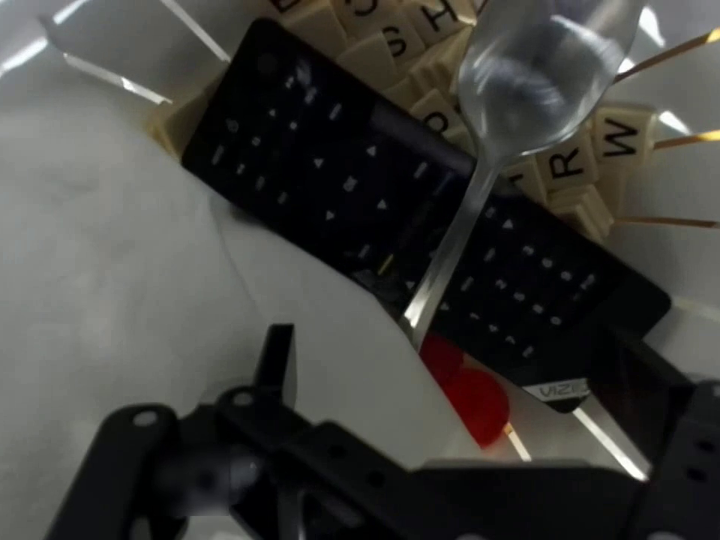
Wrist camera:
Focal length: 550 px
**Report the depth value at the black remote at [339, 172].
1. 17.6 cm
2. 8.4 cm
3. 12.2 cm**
1

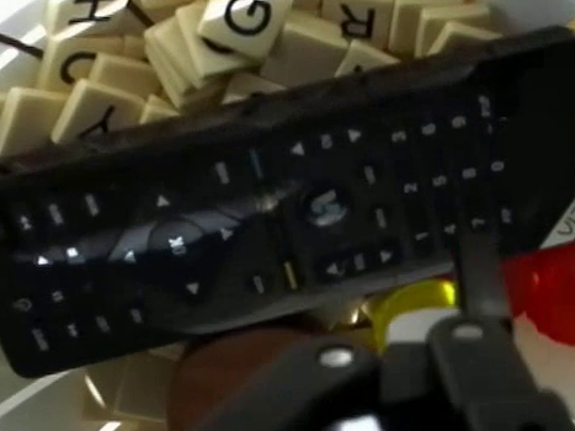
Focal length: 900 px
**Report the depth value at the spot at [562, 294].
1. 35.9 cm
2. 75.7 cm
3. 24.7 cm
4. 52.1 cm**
3

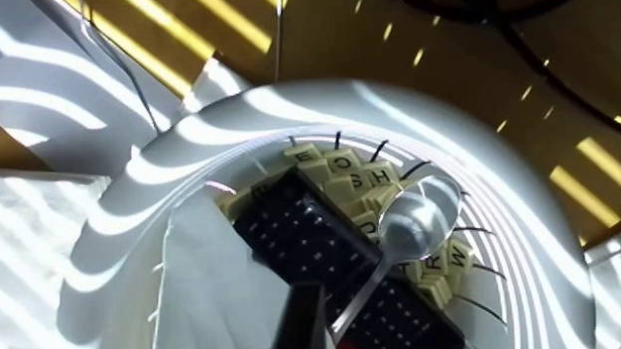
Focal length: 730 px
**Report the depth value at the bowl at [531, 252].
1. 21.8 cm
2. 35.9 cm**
2

